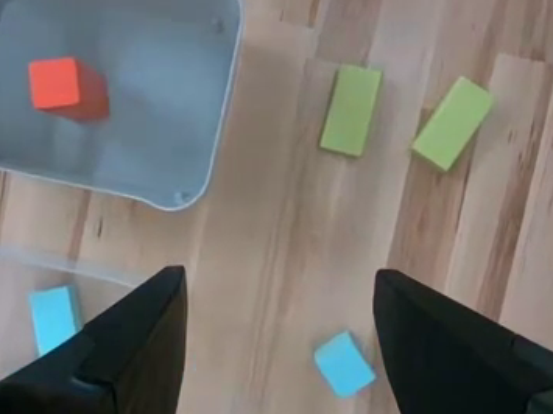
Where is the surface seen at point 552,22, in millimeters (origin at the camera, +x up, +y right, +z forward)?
(130, 193, 363)

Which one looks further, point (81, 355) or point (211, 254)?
point (211, 254)

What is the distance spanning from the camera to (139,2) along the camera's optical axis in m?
0.34

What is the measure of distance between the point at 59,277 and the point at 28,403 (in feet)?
1.15

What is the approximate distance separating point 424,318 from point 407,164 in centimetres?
29.1

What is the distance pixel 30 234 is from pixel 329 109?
234mm

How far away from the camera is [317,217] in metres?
0.36

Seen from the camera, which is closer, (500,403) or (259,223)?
(500,403)

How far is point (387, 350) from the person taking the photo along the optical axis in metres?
0.10

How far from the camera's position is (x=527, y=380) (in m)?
0.06

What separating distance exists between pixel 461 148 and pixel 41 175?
283 millimetres

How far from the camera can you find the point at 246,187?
362 millimetres

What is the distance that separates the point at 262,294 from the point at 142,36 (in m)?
0.20

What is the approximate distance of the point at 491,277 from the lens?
14.35 inches

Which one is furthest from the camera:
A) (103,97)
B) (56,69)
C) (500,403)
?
(103,97)

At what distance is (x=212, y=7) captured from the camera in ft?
1.07

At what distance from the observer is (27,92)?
356 millimetres

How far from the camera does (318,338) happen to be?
14.31 inches

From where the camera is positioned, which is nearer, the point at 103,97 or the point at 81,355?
the point at 81,355

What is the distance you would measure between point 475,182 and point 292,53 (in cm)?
15.9

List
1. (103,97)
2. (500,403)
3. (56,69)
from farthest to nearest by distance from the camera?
(103,97), (56,69), (500,403)

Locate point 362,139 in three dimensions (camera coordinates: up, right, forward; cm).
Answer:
(4.6, 5.8, 34.9)

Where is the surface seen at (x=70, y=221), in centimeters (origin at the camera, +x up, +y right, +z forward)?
(-1.1, -15.1, 36.1)
